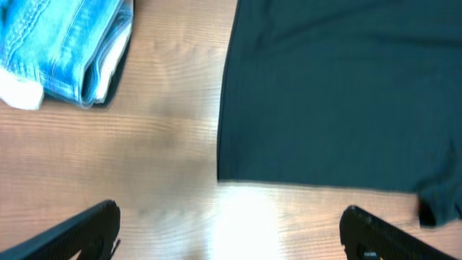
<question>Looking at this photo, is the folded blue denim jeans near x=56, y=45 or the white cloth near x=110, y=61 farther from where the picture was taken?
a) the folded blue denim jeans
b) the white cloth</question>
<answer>b) the white cloth</answer>
